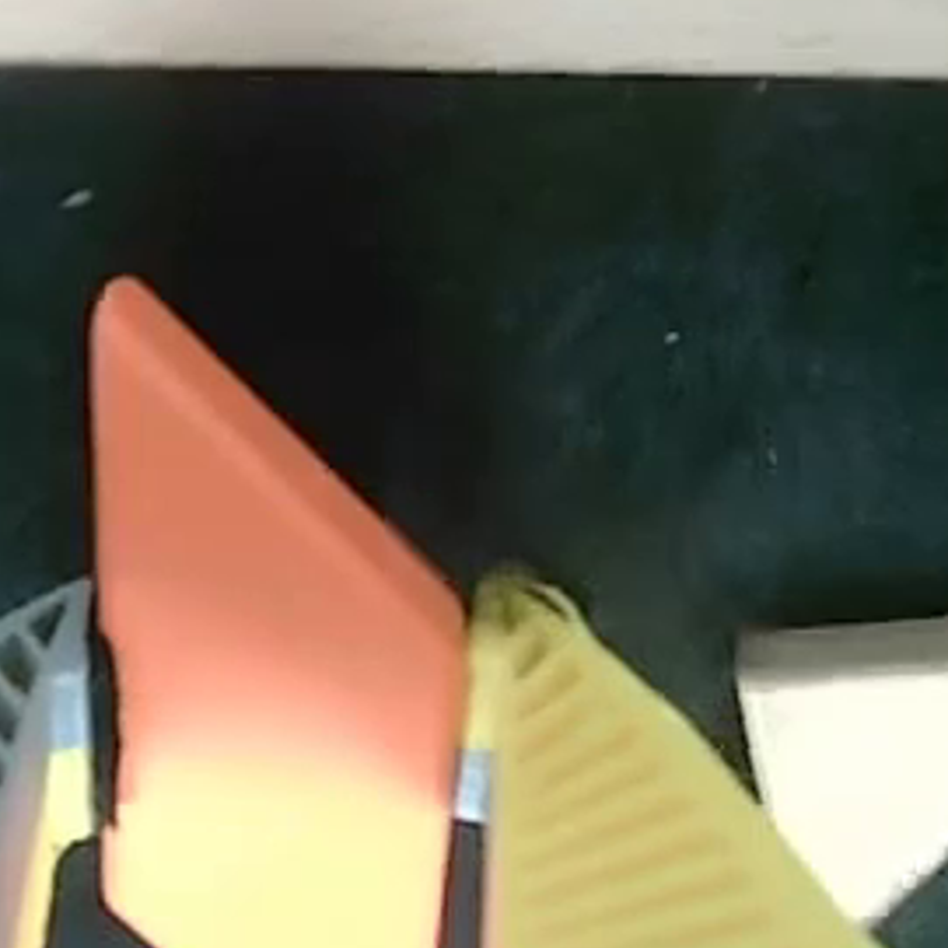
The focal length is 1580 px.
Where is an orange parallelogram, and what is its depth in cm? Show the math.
Pixel: (292, 648)
Opposite edges: (120, 720), (463, 712)
Span in pixels = sqrt((463 - 120)^2 + (720 - 712)^2) = 343 px
Physical span ≈ 2.9 cm
Depth = focal length * physical span / span in pixels = 1580 * 2.9 / 343 = 13.4 cm
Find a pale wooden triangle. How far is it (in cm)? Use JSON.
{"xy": [897, 736], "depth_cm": 15.7}
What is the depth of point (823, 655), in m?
0.154
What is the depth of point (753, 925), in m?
0.093
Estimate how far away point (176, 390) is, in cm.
12.1
